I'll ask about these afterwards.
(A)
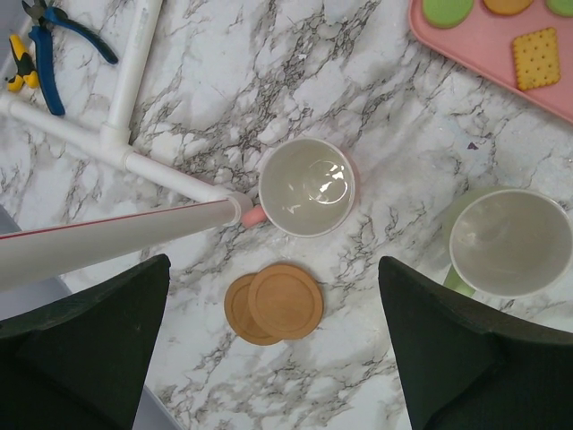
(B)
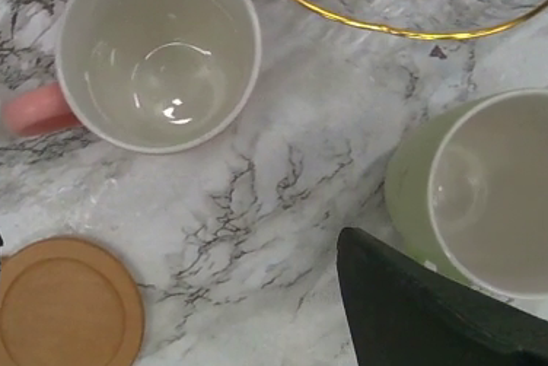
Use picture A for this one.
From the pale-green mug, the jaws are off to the left as seen in the photo.
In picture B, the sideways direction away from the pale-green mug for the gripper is left.
